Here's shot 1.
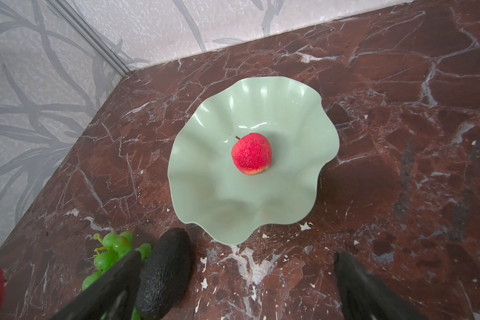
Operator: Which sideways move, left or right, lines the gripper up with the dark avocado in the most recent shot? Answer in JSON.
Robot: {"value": "left"}
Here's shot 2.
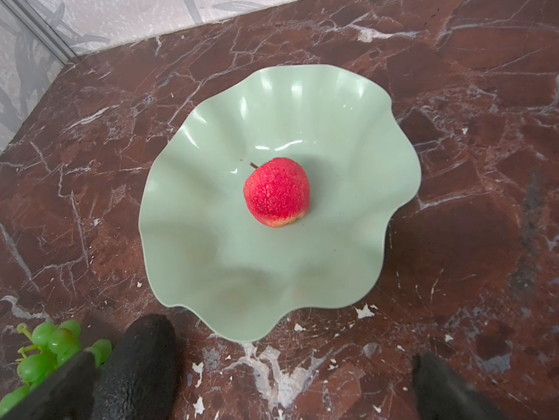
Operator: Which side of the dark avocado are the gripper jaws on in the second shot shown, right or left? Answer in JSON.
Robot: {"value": "right"}
